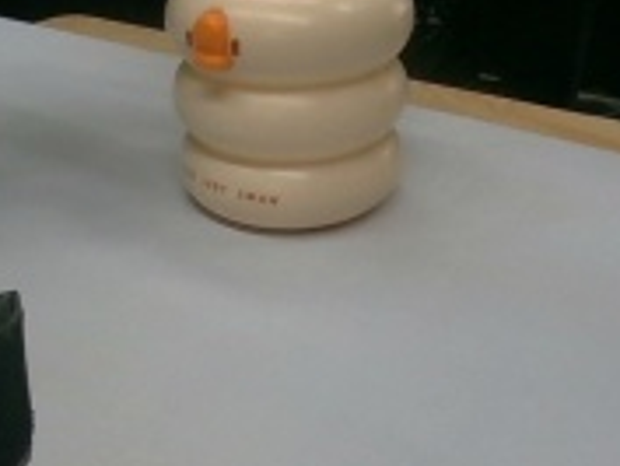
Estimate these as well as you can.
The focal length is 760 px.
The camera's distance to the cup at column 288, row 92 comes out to 0.301 m.
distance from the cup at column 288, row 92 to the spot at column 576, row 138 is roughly 0.242 m
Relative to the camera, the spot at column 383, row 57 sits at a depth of 0.309 m.
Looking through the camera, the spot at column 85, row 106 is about 0.466 m away.
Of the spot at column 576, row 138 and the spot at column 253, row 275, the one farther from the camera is the spot at column 576, row 138.
